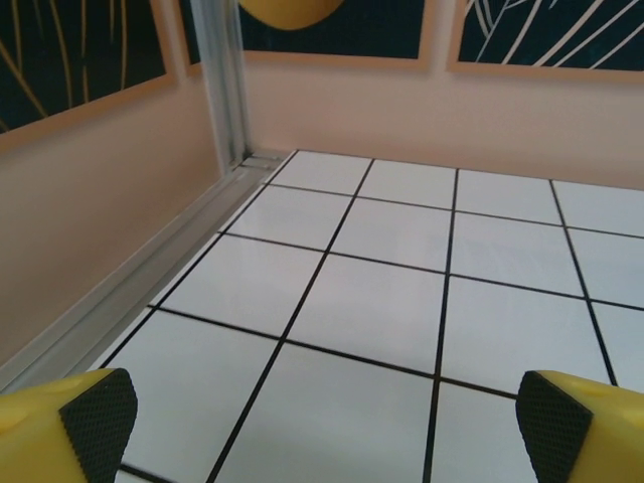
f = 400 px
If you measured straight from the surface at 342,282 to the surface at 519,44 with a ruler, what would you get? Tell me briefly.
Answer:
Going straight from the surface at 342,282 to the surface at 519,44 covers 30.8 cm.
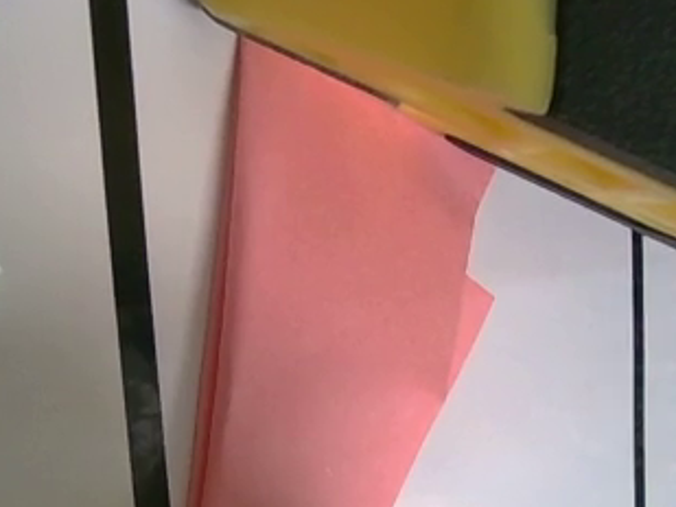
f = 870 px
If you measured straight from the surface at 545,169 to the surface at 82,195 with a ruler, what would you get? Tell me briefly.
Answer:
Going straight from the surface at 545,169 to the surface at 82,195 covers 4.6 cm.
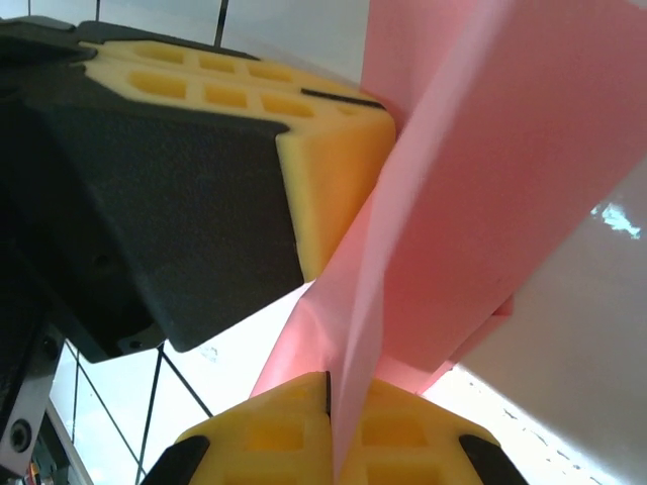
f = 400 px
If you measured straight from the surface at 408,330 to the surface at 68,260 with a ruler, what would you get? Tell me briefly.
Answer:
Going straight from the surface at 408,330 to the surface at 68,260 covers 7.8 cm.
